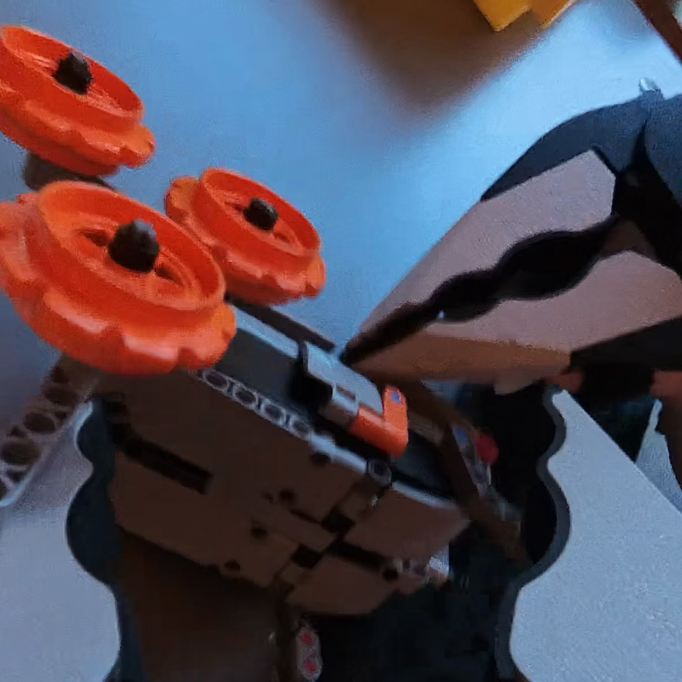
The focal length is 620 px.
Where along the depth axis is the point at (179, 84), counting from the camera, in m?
0.278 m, roughly.

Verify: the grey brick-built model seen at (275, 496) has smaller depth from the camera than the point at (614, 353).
Yep.

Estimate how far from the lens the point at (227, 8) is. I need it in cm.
It's roughly 31.0 cm from the lens.

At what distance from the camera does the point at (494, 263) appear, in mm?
The camera is 198 mm from the point at (494, 263).

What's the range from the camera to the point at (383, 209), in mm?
315 mm.

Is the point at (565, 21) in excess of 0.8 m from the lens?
Nope.

